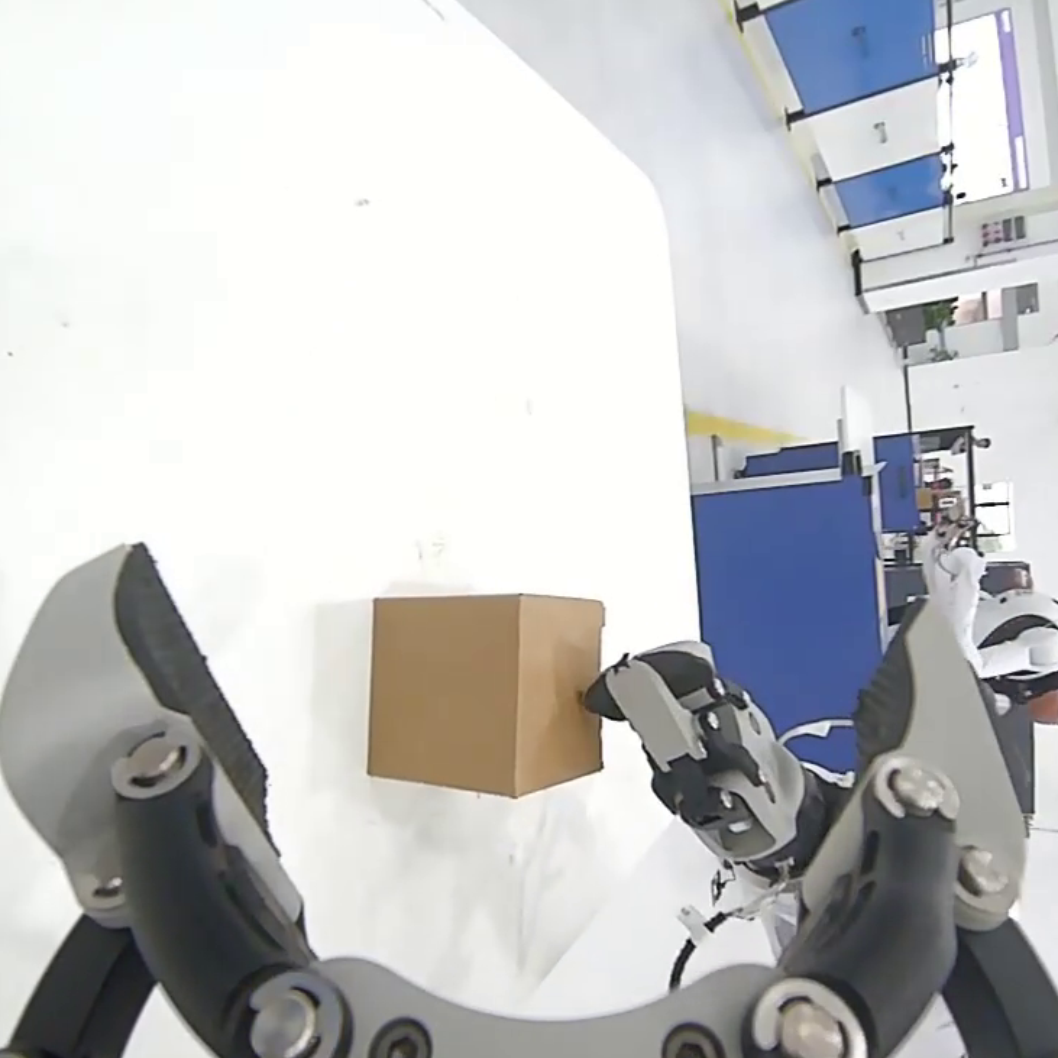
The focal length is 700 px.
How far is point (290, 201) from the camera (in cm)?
28.3
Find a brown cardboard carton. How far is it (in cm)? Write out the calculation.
Pixel: (478, 680)
Endpoints: (371, 694), (580, 696)
Size in the image = √((580 − 371)² + (696 − 694)²) = 209 px
Real size ≈ 9.3 cm
Depth = focal length × real size / size in the image = 700 × 9.3 / 209 = 31.1 cm
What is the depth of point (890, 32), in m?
3.797
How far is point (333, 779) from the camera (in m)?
0.293
